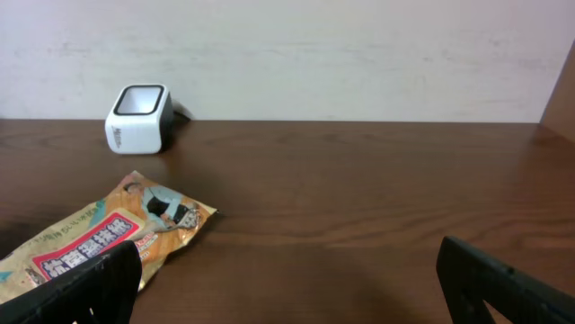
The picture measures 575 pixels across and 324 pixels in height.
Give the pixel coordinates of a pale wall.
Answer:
[360,54]

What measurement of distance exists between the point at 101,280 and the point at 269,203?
30.1 cm

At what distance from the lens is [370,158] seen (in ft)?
1.527

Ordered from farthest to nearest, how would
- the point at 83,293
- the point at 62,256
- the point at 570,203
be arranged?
the point at 570,203
the point at 62,256
the point at 83,293

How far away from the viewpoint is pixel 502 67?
524 mm

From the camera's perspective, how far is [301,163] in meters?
0.456

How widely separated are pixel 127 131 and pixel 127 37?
19.4 centimetres

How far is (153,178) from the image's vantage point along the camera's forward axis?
42.1cm

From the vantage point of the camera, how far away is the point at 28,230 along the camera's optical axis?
333mm

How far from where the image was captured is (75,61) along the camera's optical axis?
0.549 m

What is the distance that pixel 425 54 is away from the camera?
51.8 cm

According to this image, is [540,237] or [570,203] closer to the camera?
[540,237]

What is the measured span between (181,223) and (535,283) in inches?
11.12

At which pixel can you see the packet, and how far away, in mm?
[99, 238], 276 mm

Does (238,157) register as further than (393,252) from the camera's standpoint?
Yes

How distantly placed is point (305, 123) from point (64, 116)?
19.85 inches

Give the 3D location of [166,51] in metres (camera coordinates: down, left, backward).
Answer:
(-0.201, 0.218, -0.534)

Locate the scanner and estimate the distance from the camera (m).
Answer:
(139, 117), 0.456 m

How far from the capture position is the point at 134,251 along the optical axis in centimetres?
8.8

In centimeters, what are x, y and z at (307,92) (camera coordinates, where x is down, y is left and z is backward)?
(-13.2, -4.4, -56.1)
